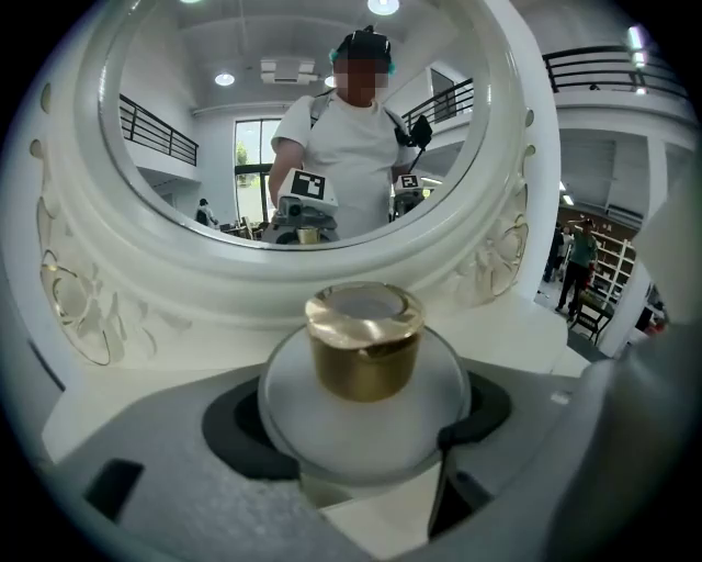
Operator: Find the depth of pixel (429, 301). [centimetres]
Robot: Approx. 16.9 cm
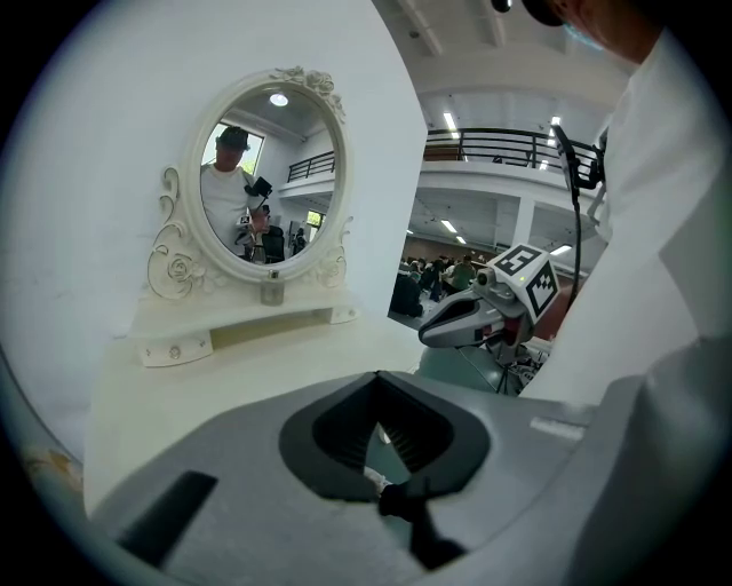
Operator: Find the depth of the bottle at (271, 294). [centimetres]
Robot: Approx. 46.2 cm
